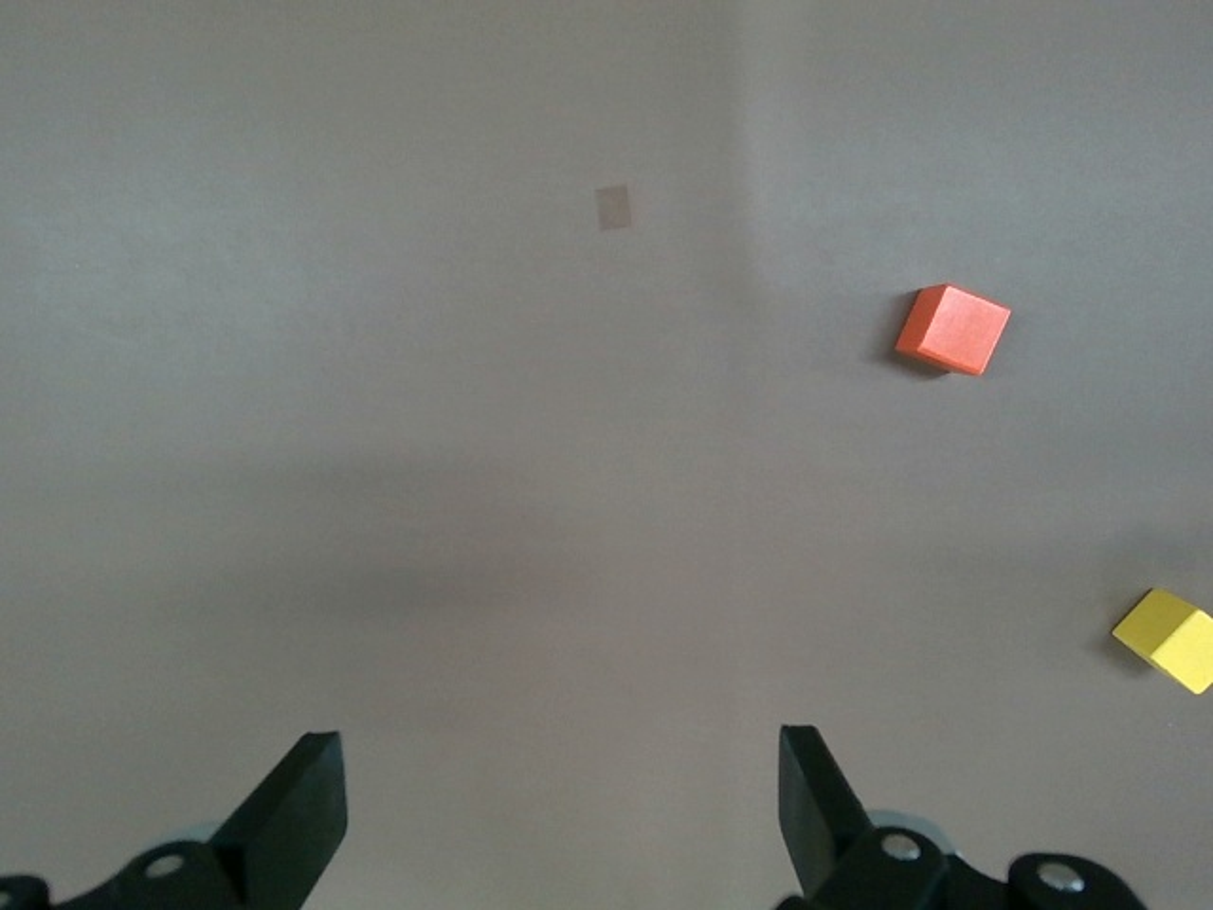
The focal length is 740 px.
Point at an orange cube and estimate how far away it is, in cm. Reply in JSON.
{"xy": [952, 328], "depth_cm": 49.8}
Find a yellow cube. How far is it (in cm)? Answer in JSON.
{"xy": [1166, 639], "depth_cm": 54.3}
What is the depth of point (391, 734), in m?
0.618
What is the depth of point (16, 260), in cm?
56.0
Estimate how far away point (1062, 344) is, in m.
0.545
